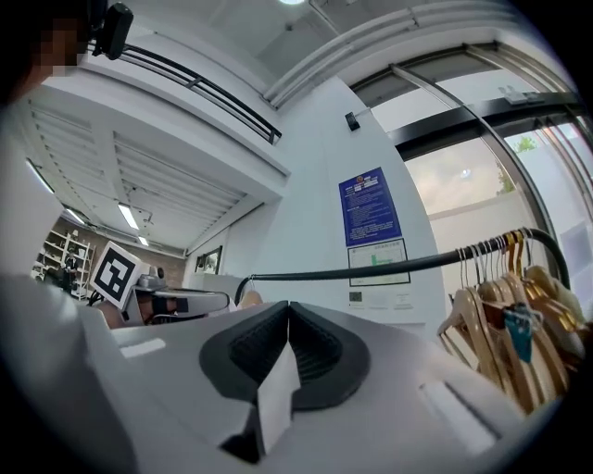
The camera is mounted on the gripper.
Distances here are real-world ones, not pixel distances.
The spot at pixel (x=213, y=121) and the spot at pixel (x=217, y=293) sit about 132.2 cm from each other.
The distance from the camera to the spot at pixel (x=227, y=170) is 104.9 cm.
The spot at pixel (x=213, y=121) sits 85.1 cm from the camera.
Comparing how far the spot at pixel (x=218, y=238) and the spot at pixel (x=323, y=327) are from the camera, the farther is the spot at pixel (x=218, y=238).
